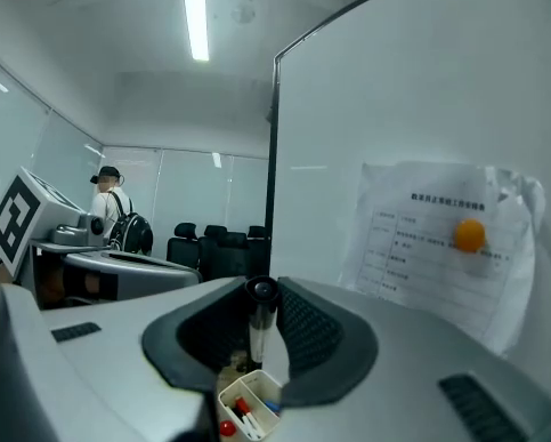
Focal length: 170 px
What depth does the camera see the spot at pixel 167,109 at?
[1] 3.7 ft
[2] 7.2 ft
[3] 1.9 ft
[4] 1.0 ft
2

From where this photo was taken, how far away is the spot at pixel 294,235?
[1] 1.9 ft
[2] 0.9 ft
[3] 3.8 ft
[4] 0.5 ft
2

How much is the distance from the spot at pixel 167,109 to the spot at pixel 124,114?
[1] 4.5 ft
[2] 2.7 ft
2

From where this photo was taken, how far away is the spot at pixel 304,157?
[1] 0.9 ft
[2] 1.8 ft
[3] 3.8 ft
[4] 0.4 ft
1

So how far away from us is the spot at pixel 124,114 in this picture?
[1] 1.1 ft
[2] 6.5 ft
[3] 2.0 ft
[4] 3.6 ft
2

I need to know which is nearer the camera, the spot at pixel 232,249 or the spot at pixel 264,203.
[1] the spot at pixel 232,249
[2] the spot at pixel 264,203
1

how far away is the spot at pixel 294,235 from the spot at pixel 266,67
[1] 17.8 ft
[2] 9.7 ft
2

